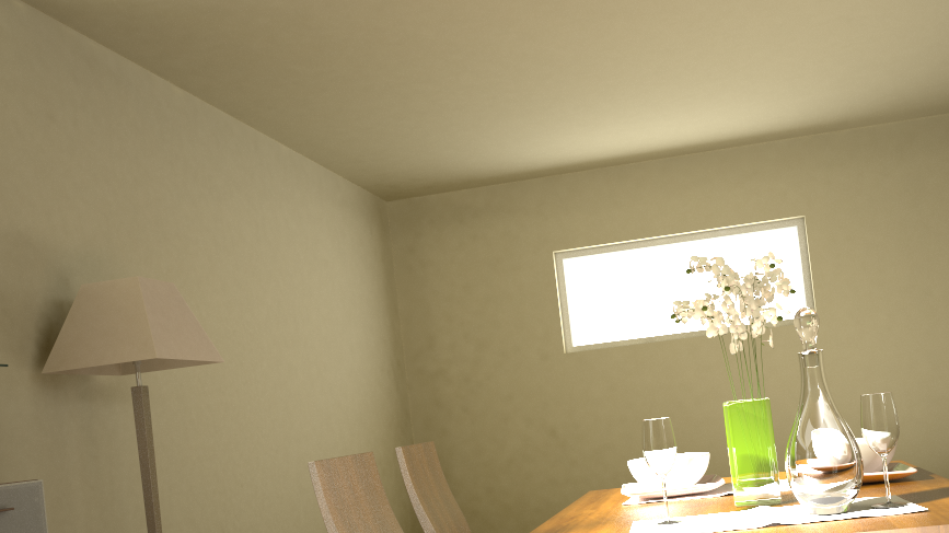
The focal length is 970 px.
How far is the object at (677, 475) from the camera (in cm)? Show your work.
Endpoints: (628, 468), (708, 464)
Physical size ≈ 22.8 cm
Size in the image = √((708 − 628)² + (468 − 464)²) = 80 px
Distance = focal length × physical size / size in the image = 970 × 22.8 / 80 = 276.4 cm
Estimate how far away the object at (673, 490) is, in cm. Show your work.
Endpoints: (621, 493), (724, 481)
Physical size ≈ 29.4 cm
Size in the image = √((724 − 621)² + (493 − 481)²) = 104 px
Distance = focal length × physical size / size in the image = 970 × 29.4 / 104 = 274.2 cm
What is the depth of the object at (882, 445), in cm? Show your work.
Endpoints: (874, 393), (890, 506)
Physical size ≈ 23.6 cm
Size in the image = √((890 − 874)² + (506 − 393)²) = 114 px
Distance = focal length × physical size / size in the image = 970 × 23.6 / 114 = 200.8 cm
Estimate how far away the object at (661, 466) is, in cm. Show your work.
Endpoints: (659, 417), (659, 523)
Physical size ≈ 23.5 cm
Size in the image = 523 − 417 = 106 px
Distance = focal length × physical size / size in the image = 970 × 23.5 / 106 = 215.0 cm
